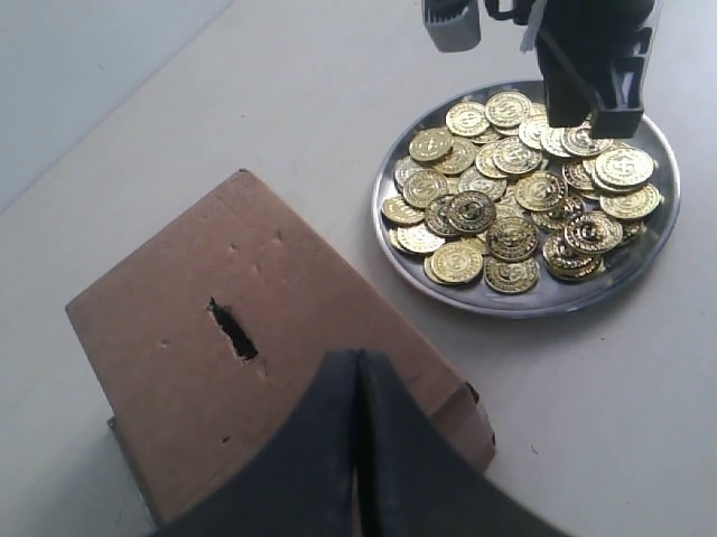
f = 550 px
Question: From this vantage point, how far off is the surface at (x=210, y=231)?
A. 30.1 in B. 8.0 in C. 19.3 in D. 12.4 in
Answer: D.

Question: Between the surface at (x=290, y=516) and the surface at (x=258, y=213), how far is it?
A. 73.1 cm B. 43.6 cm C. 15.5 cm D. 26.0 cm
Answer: D.

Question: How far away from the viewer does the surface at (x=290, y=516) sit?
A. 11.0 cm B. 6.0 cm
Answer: B.

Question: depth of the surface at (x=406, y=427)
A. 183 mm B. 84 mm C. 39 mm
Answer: B.

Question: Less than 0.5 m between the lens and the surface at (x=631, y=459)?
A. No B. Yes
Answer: B.

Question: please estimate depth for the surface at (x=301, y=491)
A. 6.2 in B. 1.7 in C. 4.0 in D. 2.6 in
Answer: D.

